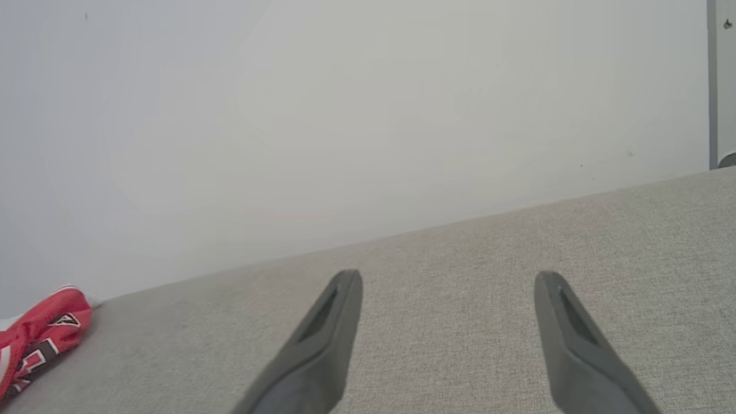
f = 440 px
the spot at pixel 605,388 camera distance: 65 millimeters
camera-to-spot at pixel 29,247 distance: 930 millimeters
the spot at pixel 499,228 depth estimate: 397 millimeters
